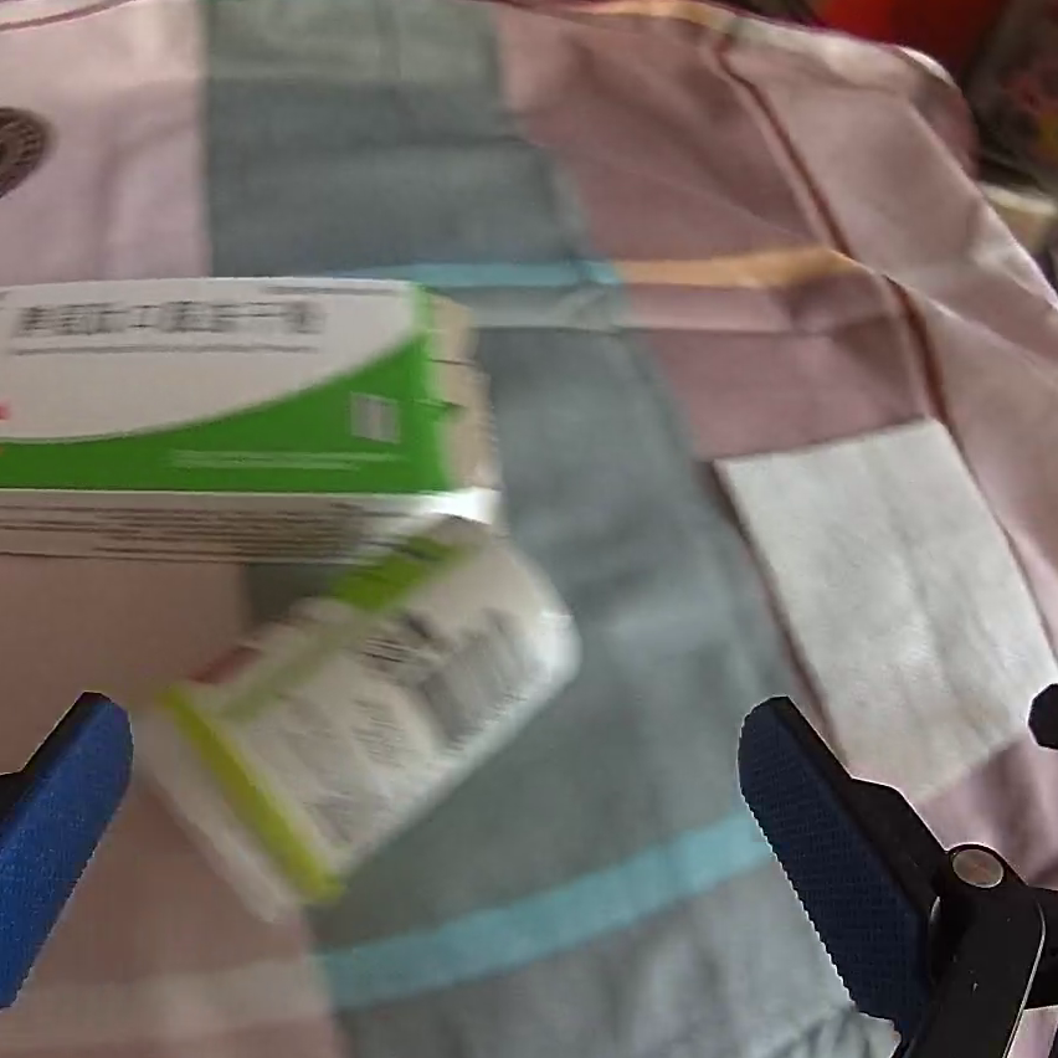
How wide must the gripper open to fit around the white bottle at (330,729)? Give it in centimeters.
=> That'd be about 4.8 centimeters.
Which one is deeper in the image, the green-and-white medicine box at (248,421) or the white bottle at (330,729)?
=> It would be the green-and-white medicine box.
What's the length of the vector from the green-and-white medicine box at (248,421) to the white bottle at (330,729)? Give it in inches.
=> It's about 3.3 inches.
